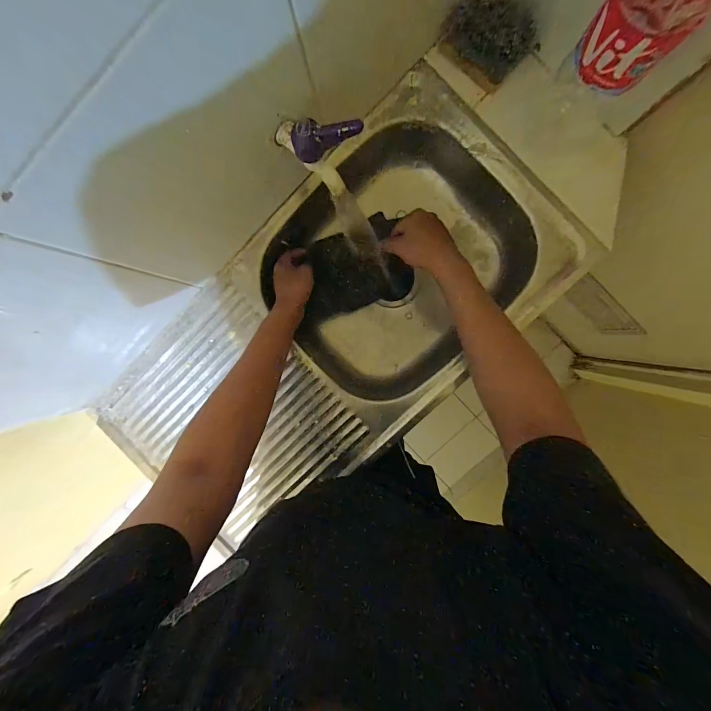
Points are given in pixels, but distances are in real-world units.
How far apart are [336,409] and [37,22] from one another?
0.62 metres

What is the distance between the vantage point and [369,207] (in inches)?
24.47

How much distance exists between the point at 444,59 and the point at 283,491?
72.1 centimetres

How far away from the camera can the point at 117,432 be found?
57.7cm

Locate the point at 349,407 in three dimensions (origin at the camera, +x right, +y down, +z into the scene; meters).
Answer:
(-0.010, 0.087, 0.533)

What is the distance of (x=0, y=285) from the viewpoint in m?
0.33

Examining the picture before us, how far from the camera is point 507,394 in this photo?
0.41 m

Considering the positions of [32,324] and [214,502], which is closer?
[214,502]

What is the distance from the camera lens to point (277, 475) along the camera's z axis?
55.2cm

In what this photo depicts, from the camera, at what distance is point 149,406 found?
0.57m

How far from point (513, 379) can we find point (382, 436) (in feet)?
0.75

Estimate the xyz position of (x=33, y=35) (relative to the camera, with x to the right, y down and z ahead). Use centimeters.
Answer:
(-38.2, -37.9, 37.8)

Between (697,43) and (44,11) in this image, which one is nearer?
(697,43)

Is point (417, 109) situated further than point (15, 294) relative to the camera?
Yes

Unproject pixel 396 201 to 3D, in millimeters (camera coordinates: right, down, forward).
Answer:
(78, -291, 603)

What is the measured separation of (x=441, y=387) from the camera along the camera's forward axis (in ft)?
1.69

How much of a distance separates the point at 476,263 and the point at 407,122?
26.1cm

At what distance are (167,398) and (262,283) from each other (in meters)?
0.27

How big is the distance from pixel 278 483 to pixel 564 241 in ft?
1.96

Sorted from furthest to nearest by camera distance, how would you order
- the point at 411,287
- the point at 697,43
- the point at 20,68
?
the point at 411,287 > the point at 20,68 > the point at 697,43

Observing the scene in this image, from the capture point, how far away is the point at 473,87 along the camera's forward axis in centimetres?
47.0

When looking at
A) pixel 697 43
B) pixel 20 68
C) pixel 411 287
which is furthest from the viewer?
pixel 411 287

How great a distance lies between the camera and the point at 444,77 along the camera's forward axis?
0.47m
